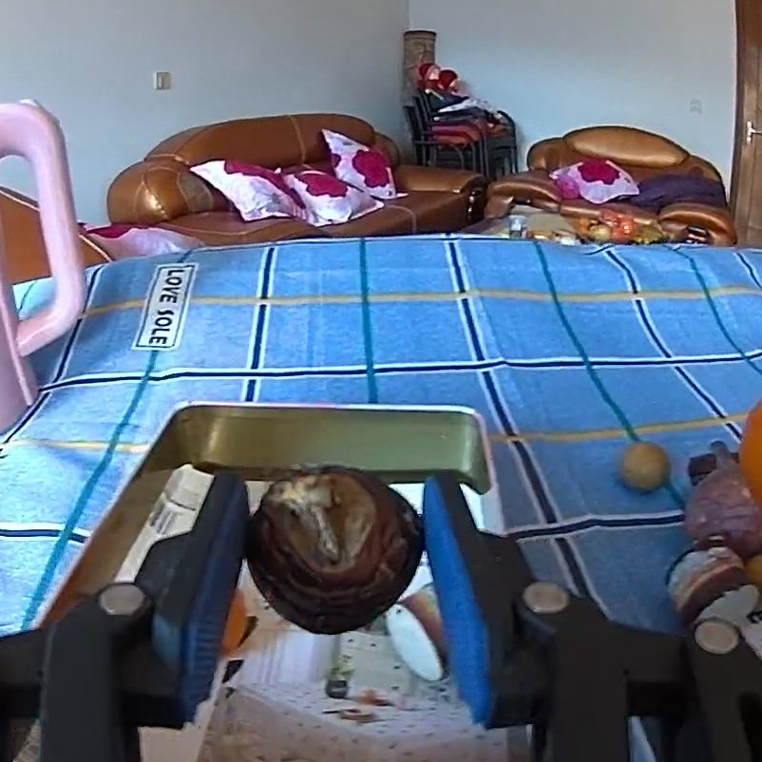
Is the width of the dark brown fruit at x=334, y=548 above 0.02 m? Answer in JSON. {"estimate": true}
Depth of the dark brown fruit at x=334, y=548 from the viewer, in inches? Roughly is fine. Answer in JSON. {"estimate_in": 4}
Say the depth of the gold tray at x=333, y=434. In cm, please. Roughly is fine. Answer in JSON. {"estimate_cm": 28}
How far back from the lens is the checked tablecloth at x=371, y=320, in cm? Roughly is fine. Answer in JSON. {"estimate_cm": 43}
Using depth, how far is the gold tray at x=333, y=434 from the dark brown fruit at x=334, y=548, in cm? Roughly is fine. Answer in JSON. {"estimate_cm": 17}
